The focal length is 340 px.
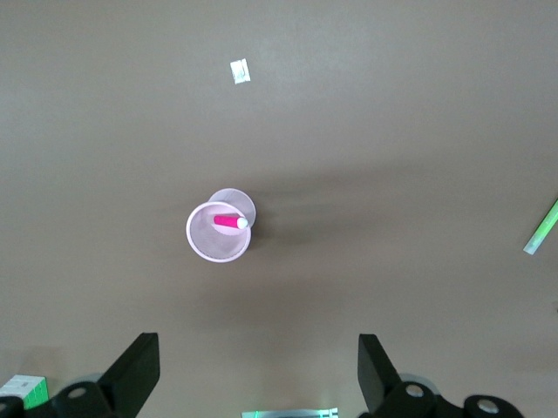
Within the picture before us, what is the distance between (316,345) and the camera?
2.091 feet

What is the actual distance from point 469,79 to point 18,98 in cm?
68.8

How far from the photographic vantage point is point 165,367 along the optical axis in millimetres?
674

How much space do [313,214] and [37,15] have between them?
50.7cm

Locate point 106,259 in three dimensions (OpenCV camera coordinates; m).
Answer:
(-0.316, 0.085, 0.606)

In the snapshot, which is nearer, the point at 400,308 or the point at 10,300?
the point at 400,308

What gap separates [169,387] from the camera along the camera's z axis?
0.689m

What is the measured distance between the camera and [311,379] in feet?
2.173

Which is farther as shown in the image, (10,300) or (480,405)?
(10,300)

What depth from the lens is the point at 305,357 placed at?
647mm

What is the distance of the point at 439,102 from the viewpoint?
49.6 centimetres

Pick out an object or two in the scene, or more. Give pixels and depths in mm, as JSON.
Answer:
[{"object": "pink cup", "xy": [214, 242], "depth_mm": 528}, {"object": "marker", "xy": [229, 223], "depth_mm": 491}]

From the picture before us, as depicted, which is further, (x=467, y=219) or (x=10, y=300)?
(x=10, y=300)

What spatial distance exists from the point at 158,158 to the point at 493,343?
2.221 ft

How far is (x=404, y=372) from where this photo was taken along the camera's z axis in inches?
25.39

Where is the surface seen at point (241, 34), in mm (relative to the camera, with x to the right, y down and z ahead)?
(-57, -257, 483)

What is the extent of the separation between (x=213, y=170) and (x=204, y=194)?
0.146ft

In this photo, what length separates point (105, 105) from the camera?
0.525m
